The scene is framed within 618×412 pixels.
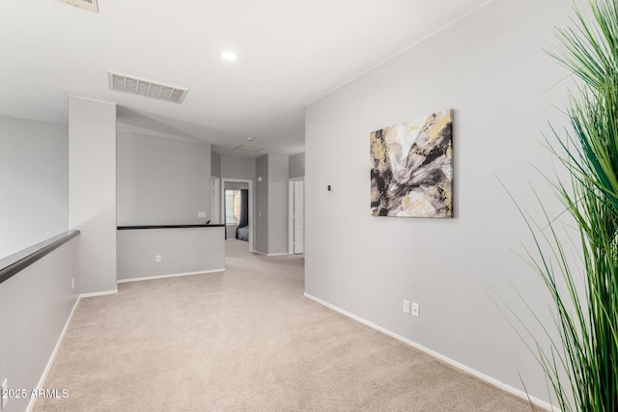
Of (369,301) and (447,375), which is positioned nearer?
(447,375)

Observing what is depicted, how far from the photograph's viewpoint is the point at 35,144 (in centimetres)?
503

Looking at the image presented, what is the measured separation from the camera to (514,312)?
1.99 m

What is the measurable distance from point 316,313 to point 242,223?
9.48 m

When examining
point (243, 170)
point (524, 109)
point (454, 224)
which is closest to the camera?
point (524, 109)

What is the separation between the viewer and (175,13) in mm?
2279

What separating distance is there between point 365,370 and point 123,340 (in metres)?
2.15

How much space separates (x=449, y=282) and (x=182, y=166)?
18.3ft

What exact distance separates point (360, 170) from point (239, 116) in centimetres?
240

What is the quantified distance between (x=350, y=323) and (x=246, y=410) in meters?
1.57

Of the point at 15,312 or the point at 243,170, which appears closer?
the point at 15,312

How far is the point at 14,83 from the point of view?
11.7 ft

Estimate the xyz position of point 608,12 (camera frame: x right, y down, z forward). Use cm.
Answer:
(72, -47, 75)

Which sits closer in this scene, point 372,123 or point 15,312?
point 15,312

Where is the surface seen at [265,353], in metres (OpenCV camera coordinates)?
(-0.36, 1.20, 2.53)

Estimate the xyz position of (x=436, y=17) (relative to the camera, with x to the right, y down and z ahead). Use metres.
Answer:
(0.95, -1.40, 2.32)

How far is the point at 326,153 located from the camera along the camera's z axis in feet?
12.4

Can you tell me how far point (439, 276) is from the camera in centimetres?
244

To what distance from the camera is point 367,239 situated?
10.3 ft

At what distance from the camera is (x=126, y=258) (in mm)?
5004

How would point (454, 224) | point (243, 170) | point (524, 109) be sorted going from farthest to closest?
point (243, 170) > point (454, 224) > point (524, 109)

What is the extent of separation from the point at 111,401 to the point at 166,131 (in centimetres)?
476

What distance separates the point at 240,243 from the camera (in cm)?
1045
